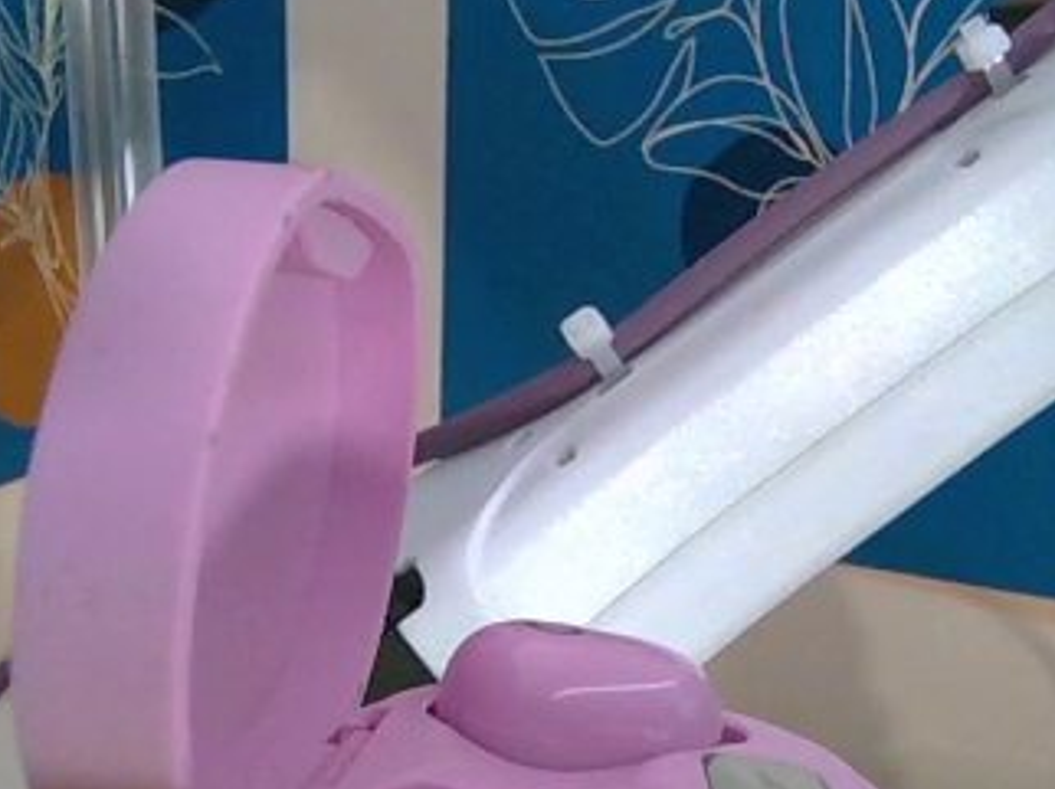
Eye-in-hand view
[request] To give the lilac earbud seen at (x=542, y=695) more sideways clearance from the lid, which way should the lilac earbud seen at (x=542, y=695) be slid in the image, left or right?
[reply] right
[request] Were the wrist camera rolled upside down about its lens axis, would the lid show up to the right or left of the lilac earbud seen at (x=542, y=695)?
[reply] right
